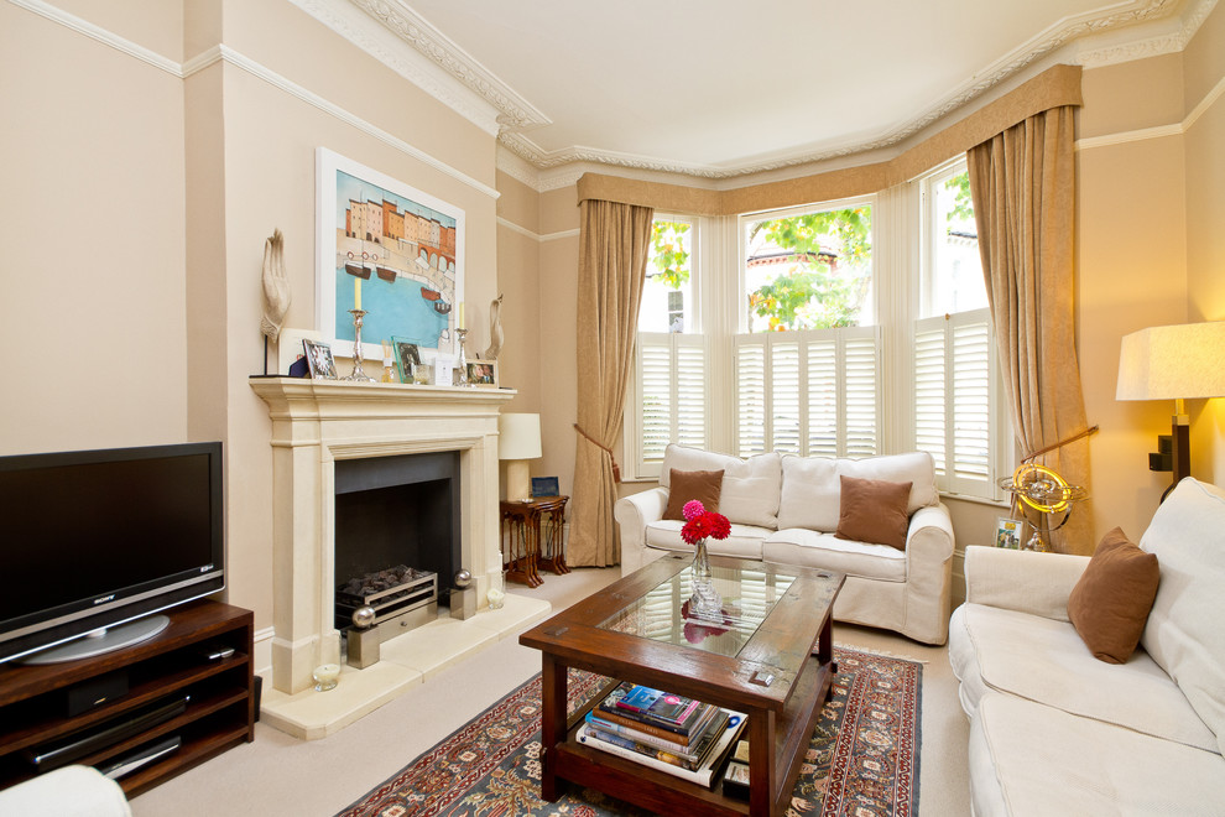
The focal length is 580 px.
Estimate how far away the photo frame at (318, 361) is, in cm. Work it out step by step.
Opposite edges: (303, 339), (336, 378)
Physical size ≈ 22.6 cm
Apparent size = √((336 - 303)² + (378 - 339)²) = 51 px
Depth = focal length × physical size / apparent size = 580 × 22.6 / 51 = 257.0 cm
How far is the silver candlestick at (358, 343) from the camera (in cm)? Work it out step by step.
Opposite edges: (360, 308), (360, 381)
Physical size ≈ 34.4 cm
Apparent size = 381 - 308 = 73 px
Depth = focal length × physical size / apparent size = 580 × 34.4 / 73 = 273.3 cm
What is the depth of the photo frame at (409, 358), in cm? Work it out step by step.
Opposite edges: (405, 340), (410, 383)
Physical size ≈ 22.9 cm
Apparent size = √((410 - 405)² + (383 - 340)²) = 43 px
Depth = focal length × physical size / apparent size = 580 × 22.9 / 43 = 308.9 cm
